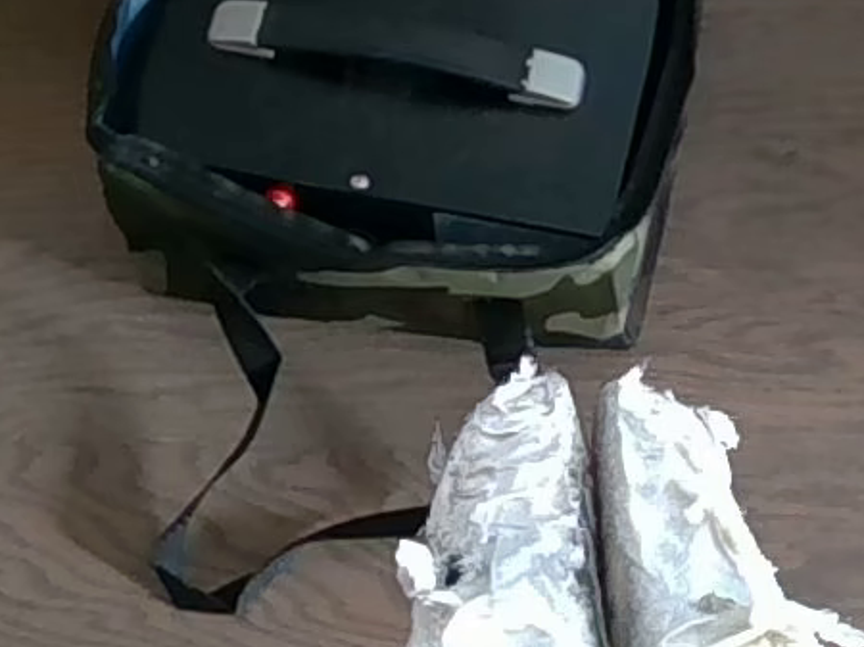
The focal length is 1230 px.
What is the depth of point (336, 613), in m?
0.705
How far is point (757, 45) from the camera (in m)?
0.807
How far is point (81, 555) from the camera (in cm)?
71.8
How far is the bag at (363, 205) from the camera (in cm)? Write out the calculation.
True size ≈ 28.7 cm
Edges: (108, 205), (667, 205)
Apparent size = 667 − 108 = 559 px
Depth = focal length × true size ÷ apparent size = 1230 × 28.7 ÷ 559 = 63.2 cm
